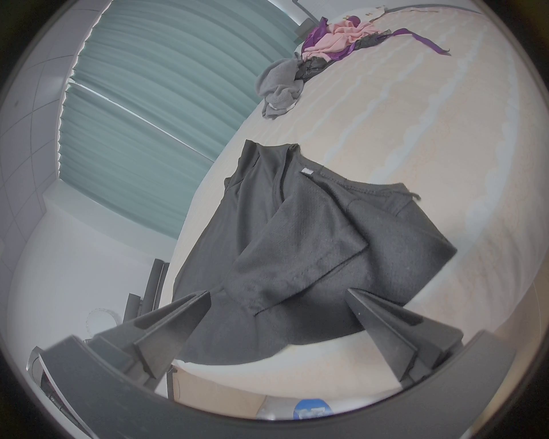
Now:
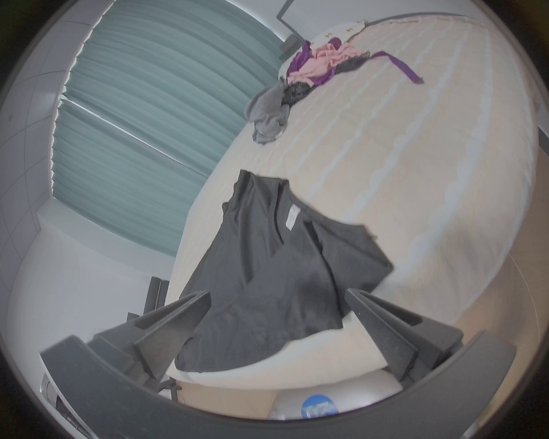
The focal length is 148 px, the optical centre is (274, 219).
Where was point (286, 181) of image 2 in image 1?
[297, 146]
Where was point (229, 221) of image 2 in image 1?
[230, 196]
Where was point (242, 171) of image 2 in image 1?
[247, 141]
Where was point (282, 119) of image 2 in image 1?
[295, 92]
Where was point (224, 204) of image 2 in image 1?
[226, 179]
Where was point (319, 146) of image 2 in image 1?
[337, 109]
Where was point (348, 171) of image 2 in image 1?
[374, 129]
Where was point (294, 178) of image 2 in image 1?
[306, 143]
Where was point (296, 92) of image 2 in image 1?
[311, 67]
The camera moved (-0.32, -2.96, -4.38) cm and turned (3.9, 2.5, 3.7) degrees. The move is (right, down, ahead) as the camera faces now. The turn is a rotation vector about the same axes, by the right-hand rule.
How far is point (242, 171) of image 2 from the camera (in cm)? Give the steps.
In image 1: (247, 141)
Lens distortion: too large to triangulate
Depth ~ 37.2 cm
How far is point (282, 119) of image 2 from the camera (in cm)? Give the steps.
In image 1: (295, 92)
Lens distortion: too large to triangulate
Depth ~ 41.0 cm
